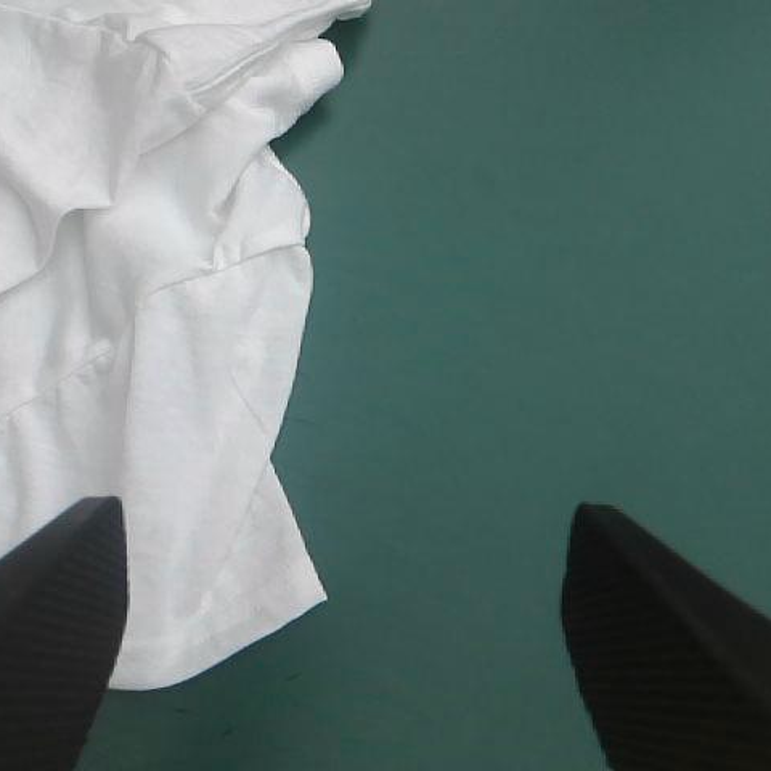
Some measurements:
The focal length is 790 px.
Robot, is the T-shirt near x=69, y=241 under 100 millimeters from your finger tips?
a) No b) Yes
a
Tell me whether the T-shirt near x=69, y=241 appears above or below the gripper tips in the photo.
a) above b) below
a
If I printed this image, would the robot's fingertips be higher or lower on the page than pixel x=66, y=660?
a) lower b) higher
b
